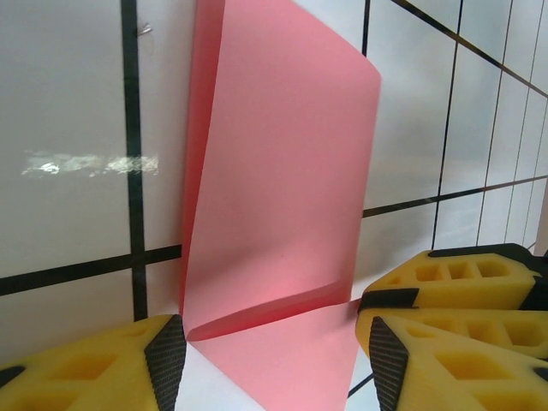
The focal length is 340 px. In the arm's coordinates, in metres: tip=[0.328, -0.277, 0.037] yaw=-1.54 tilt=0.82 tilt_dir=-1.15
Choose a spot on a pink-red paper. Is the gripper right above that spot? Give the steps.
Pink-red paper: pixel (284, 94)
Going straight down, the gripper lands at: (223, 301)
Gap right in the image ≈ 0.027 m
Gap up in the image ≈ 0.068 m
Image right, in the arm's axes = (cos(yaw), sin(yaw)) = (cos(-1.54), sin(-1.54)) = (0.031, -1.000)
Image up, in the arm's axes = (-sin(yaw), cos(yaw)) = (1.000, 0.031)
Move = gap right · image right + gap up · image up = 0.027 · (0.031, -1.000) + 0.068 · (1.000, 0.031) = (0.069, -0.025) m
New position = tip + move = (0.328, -0.277) + (0.069, -0.025) = (0.397, -0.302) m
Length of the move = √(0.069² + (-0.025)²) = 0.073 m
Lined up (within 0.02 m)? 0.073 ≥ 0.02, so no
